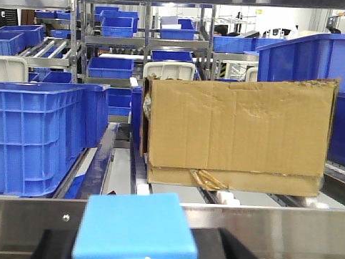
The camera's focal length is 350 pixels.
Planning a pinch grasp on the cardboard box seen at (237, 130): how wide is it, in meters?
roughly 0.185 meters
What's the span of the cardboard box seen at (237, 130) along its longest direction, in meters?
roughly 0.339 meters
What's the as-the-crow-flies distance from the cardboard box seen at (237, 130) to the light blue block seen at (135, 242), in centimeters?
roughly 54.1 centimeters
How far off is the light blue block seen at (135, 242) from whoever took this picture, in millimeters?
roughly 86 millimeters
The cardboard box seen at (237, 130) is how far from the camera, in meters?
roughly 0.593 meters
